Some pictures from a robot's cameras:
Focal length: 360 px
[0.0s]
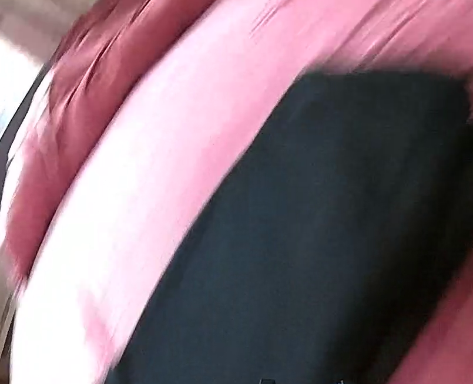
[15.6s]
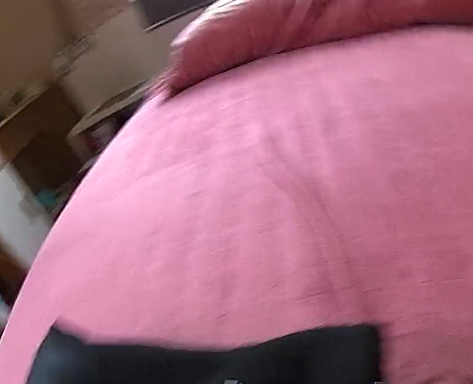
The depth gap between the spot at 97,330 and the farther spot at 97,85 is 147.7 centimetres.
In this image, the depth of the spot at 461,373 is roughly 16.1 centimetres.
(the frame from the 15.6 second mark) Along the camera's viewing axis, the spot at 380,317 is 21.8 centimetres out.
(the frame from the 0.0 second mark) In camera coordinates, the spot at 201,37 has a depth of 81.6 centimetres.
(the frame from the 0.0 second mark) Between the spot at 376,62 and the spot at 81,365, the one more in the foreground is the spot at 376,62.
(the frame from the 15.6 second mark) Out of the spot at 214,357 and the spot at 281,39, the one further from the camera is the spot at 281,39.
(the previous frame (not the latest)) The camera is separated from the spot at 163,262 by 32.2 centimetres.
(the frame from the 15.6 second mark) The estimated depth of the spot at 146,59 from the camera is 171.3 centimetres.
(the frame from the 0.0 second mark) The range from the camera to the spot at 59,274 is 65.4 centimetres.
